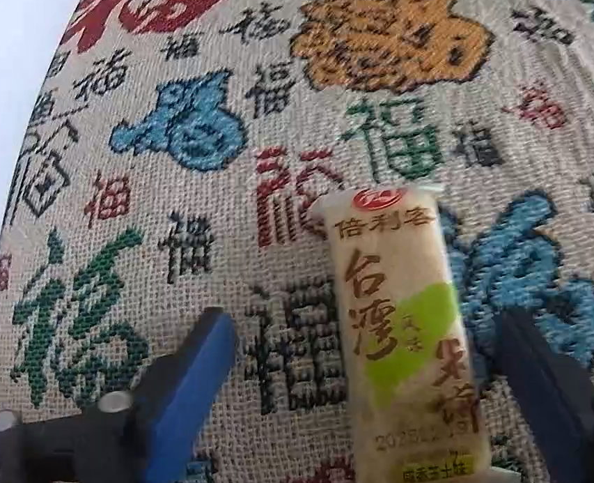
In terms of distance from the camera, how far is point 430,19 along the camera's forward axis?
0.177 metres

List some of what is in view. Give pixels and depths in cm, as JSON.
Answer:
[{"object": "patterned tablecloth", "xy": [358, 50], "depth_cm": 17.2}]

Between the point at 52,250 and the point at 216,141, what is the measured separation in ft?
0.259

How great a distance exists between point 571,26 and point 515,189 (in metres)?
0.118

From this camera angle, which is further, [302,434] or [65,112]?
[65,112]

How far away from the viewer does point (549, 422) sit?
70mm

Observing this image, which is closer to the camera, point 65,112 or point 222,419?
point 222,419

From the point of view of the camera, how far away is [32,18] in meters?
0.182

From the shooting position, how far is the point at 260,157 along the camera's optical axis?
15.4 cm

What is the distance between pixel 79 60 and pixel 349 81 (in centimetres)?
15.3

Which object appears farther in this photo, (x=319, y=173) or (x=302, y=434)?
(x=319, y=173)

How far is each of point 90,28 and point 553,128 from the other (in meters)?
0.254

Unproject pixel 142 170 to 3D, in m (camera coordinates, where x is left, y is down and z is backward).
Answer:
(0.061, -0.026, -0.159)

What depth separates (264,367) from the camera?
122mm

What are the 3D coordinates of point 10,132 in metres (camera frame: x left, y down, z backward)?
(0.142, -0.048, -0.170)

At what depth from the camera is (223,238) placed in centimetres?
14.2

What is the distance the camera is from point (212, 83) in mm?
176

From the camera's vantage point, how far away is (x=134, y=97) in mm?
178
